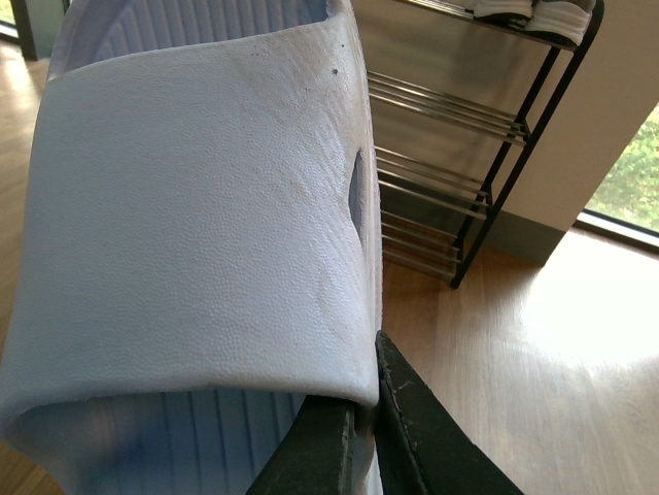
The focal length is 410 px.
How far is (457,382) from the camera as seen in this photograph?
0.723 m

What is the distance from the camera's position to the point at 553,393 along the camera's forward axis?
0.752 meters

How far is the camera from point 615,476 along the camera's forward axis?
650 mm

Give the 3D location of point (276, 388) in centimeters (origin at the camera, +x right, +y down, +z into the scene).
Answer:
(-0.9, 2.2, 6.6)

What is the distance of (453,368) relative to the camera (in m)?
0.742

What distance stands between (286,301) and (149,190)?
3.1cm

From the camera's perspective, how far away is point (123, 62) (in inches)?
3.26

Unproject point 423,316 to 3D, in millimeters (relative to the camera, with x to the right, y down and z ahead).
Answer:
(190, 129, 830)

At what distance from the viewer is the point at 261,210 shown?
0.233ft

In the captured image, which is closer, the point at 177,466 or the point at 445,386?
the point at 177,466

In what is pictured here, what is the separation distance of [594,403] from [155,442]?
2.867 ft

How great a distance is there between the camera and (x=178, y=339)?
0.063 m

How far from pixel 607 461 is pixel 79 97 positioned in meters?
0.860

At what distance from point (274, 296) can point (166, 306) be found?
17 mm

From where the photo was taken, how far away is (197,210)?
7.0cm

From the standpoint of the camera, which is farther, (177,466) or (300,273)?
(177,466)

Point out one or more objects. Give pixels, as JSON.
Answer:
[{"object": "shoe rack", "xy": [462, 118]}]
